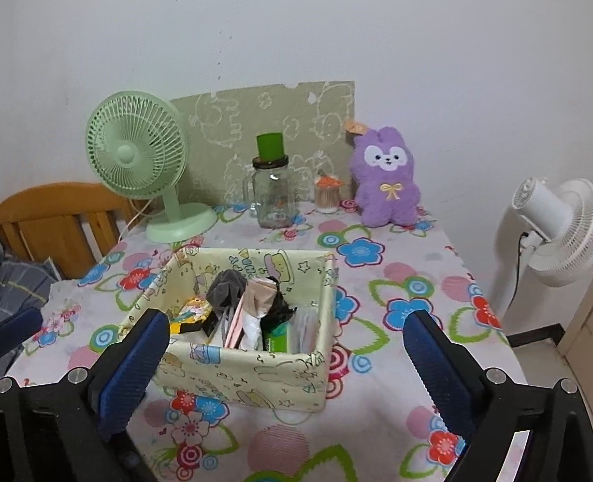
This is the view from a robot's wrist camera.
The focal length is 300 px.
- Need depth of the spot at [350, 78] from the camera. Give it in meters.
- About 0.576 meters
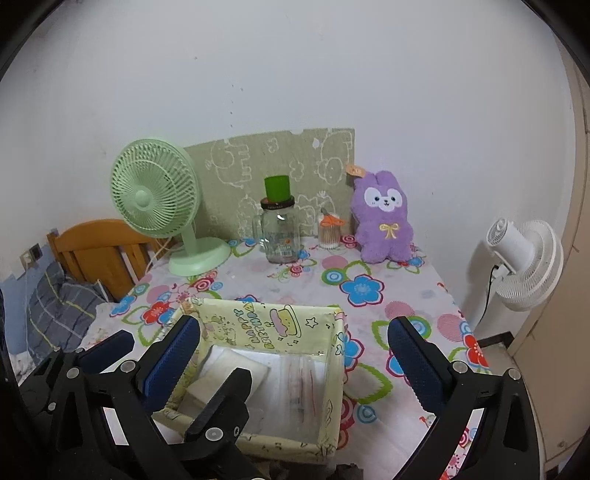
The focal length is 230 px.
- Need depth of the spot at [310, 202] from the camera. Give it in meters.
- About 0.581 meters
